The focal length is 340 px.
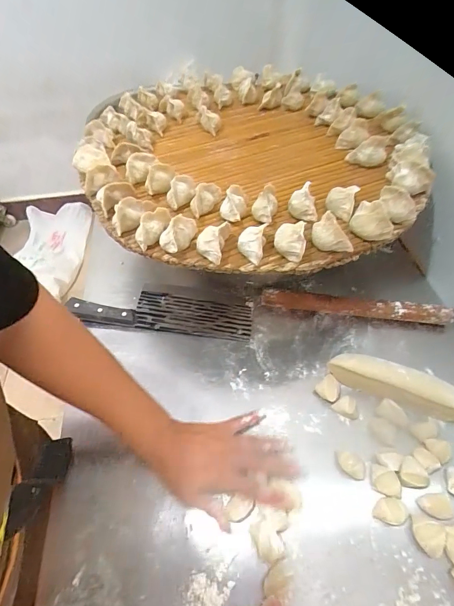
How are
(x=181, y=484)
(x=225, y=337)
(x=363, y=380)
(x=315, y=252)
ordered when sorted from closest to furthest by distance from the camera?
1. (x=181, y=484)
2. (x=315, y=252)
3. (x=363, y=380)
4. (x=225, y=337)

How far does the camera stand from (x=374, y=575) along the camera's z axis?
36.1cm

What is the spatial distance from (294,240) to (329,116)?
1.035 feet

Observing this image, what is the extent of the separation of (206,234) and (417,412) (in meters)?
0.358

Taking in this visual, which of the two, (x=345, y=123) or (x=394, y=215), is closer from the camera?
(x=394, y=215)

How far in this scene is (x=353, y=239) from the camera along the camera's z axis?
43.4cm

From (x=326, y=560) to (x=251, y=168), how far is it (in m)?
0.514

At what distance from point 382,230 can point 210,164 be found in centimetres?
28.6

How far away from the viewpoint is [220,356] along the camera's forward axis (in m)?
0.526

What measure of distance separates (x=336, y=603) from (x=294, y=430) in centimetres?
17.5

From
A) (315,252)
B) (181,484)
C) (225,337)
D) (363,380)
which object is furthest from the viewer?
(225,337)

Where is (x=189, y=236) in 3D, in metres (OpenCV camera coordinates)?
(-0.046, -0.081, 0.419)

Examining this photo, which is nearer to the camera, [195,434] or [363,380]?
[195,434]

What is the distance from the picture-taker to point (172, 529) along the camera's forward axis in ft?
1.283

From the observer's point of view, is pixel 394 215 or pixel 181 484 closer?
pixel 181 484

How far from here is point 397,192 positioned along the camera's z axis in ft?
1.402

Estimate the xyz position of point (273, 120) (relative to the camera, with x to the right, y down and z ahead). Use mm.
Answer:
(82, -321, 606)

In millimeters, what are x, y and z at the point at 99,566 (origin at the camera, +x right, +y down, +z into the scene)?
(-139, 286, 373)

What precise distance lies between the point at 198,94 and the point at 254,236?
1.237ft

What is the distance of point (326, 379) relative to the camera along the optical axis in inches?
19.03

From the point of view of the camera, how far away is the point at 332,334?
538 mm

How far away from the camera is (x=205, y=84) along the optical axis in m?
0.662

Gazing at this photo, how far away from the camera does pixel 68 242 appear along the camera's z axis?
185.1cm
